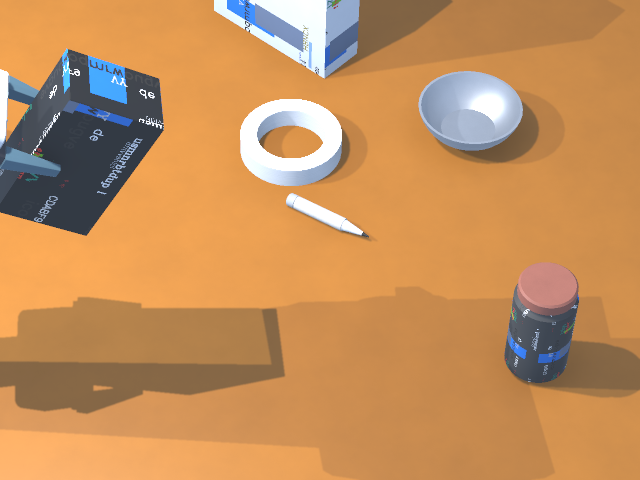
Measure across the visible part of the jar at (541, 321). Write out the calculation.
Actual size ≈ 6.2 cm
Endpoints: (510, 316), (573, 328)
Size in the image = √((573 − 510)² + (328 − 316)²) = 64 px
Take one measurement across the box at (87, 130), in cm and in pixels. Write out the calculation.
Actual size ≈ 17.2 cm
Endpoints: (30, 220), (128, 69)
Size in the image = √((128 − 30)² + (220 − 69)²) = 180 px
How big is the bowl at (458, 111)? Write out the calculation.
Actual size ≈ 11.5 cm
Endpoints: (419, 111), (522, 111)
Size in the image = 522 − 419 = 103 px
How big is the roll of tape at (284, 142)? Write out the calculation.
Actual size ≈ 11.2 cm
Endpoints: (240, 142), (341, 142)
Size in the image = 341 − 240 = 101 px
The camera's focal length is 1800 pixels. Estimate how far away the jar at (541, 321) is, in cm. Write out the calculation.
Depth = focal length × actual size / size in the image = 1800 × 6.2 / 64 = 174.4 cm
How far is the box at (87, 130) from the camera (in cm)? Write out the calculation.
Depth = focal length × actual size / size in the image = 1800 × 17.2 / 180 = 172.0 cm
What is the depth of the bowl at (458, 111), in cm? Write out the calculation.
Depth = focal length × actual size / size in the image = 1800 × 11.5 / 103 = 201.0 cm
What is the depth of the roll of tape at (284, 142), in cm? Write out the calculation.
Depth = focal length × actual size / size in the image = 1800 × 11.2 / 101 = 199.6 cm
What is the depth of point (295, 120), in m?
2.030
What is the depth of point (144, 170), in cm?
198.5
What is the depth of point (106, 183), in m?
1.630
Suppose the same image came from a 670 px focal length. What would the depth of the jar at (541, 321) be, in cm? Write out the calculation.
Depth = focal length × actual size / size in the image = 670 × 6.2 / 64 = 64.9 cm
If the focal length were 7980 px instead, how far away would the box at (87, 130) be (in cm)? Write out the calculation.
Depth = focal length × actual size / size in the image = 7980 × 17.2 / 180 = 762.5 cm
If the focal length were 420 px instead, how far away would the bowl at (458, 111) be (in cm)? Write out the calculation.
Depth = focal length × actual size / size in the image = 420 × 11.5 / 103 = 46.9 cm
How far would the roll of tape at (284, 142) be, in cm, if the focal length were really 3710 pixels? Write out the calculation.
Depth = focal length × actual size / size in the image = 3710 × 11.2 / 101 = 411.4 cm
